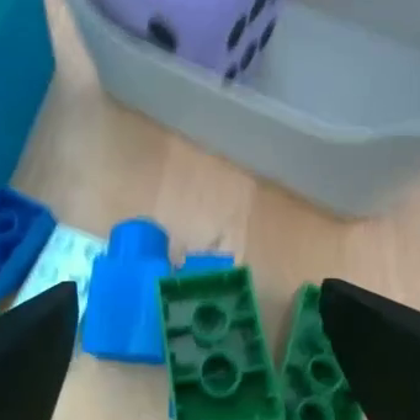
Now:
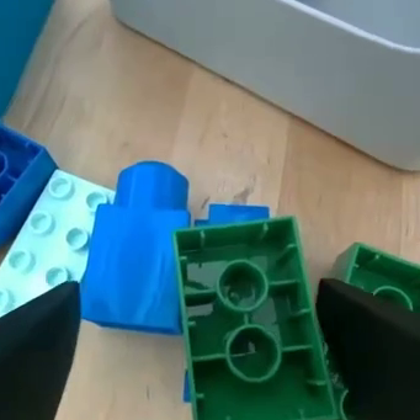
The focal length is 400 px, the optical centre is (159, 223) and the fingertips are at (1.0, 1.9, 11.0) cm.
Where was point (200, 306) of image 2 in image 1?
[179, 337]
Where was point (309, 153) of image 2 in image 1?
[270, 206]
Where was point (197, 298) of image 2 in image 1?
[176, 331]
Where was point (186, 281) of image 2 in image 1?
[167, 317]
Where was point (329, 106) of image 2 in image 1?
[282, 169]
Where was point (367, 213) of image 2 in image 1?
[316, 256]
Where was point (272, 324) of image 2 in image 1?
[235, 350]
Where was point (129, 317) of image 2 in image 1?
[122, 349]
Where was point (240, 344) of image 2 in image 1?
[210, 367]
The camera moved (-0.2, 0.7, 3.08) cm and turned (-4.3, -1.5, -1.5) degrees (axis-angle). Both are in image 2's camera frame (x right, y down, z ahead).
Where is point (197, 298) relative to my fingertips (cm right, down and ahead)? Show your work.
In image 1: (176, 331)
Lens distortion: small, but the parallax is too slight for a reliable depth
Depth ~ 10.0 cm
Right of the camera = (x - centre x) * depth / focal length = (197 - 159) * 10.0 / 400 = 0.9 cm
Down from the camera = (y - centre y) * depth / focal length = (298 - 223) * 10.0 / 400 = 1.9 cm
Offset = (right, down, depth) - fingertips = (0.9, 1.9, 10.0) - (1.0, 1.9, 11.0) = (-0.1, 0.0, -1.0) cm
Is that point where the fingertips would close? yes
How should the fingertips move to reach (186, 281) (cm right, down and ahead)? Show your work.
In image 1: (167, 317)
Lens distortion: small
With the camera's turn undone = (167, 317) rotated by (4.3, 1.5, 1.5) degrees = (175, 286)
Parallax in x = 175 - 186 = -11 px
Pixels from centre = 175 - 159 = 16 px
Depth = (focal length * move right - pixels from centre * move ahead) / parallax = (400 * (-0.2) - 16 * 3.08) / (-11) = (-80 - 49.28) / (-11) = -129.28 / (-11) = 11.8 cm
Right of the camera = (x - centre x) * depth / focal length = (186 - 159) * 11.8 / 400 = 0.8 cm
Down from the camera = (y - centre y) * depth / focal length = (281 - 223) * 11.8 / 400 = 1.7 cm
Offset = (right, down, depth) - fingertips = (0.8, 1.7, 11.8) - (1.0, 1.9, 11.0) = (-0.2, -0.2, 0.8) cm
Is that point where the fingertips would close? maybe
